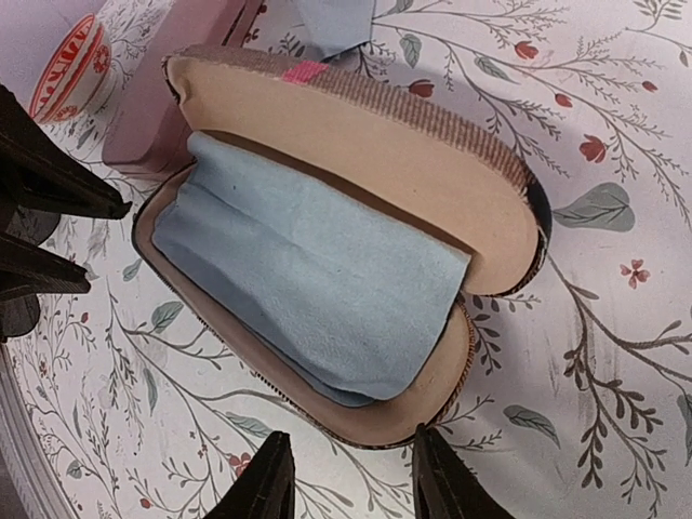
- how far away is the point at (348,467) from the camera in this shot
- 0.128 metres
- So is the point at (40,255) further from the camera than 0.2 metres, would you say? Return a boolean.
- false
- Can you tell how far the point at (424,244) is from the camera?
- 0.115 metres
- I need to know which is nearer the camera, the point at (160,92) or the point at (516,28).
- the point at (516,28)
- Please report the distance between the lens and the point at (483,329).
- 0.121 metres
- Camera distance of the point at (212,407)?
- 0.157 metres
